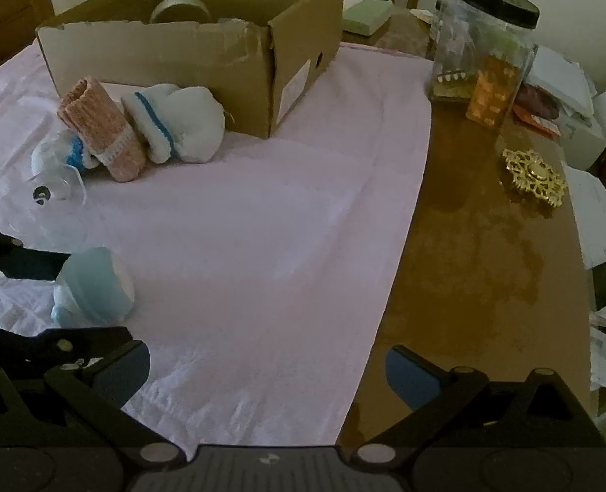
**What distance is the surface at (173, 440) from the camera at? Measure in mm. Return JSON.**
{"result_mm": 157}

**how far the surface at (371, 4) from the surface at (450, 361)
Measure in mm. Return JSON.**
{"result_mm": 594}

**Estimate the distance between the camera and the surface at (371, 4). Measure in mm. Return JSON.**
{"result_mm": 533}

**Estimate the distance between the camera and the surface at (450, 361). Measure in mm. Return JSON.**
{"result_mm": 195}

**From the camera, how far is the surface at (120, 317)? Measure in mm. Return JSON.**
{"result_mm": 179}

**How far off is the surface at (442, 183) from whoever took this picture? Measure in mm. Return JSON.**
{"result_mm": 284}

